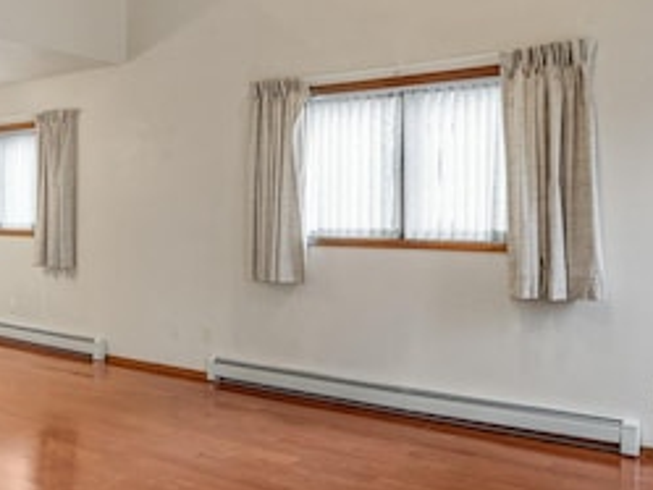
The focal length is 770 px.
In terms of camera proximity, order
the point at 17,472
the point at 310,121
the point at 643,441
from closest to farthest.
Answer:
the point at 17,472 → the point at 643,441 → the point at 310,121

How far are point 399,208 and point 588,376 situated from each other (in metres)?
1.38

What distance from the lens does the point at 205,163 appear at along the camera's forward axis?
5638mm

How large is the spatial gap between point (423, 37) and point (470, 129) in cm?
63

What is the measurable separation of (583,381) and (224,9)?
131 inches

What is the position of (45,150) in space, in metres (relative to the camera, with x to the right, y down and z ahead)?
(-2.47, -0.83, 6.35)

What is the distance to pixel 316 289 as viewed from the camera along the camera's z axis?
5263 millimetres

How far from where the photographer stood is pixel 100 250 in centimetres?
618

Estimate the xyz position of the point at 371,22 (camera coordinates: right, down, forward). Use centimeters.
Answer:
(25, -142, 497)

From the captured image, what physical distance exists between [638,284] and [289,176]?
2078 mm

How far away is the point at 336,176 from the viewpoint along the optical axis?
522 centimetres

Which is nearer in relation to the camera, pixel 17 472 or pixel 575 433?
pixel 17 472

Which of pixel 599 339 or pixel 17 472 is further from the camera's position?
pixel 599 339

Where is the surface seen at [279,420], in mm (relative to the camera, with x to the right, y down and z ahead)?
(-324, 1071, 4814)

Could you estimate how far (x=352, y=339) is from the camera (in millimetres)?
5150

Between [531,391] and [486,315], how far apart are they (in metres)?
0.46

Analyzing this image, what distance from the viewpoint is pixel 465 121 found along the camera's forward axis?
4.80m

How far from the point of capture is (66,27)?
540cm

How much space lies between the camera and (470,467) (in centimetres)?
413

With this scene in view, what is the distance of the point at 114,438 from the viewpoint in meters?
4.19

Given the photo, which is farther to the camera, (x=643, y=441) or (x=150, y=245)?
(x=150, y=245)

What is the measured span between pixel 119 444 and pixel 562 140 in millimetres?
2878

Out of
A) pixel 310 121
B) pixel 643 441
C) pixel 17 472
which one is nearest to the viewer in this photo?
pixel 17 472
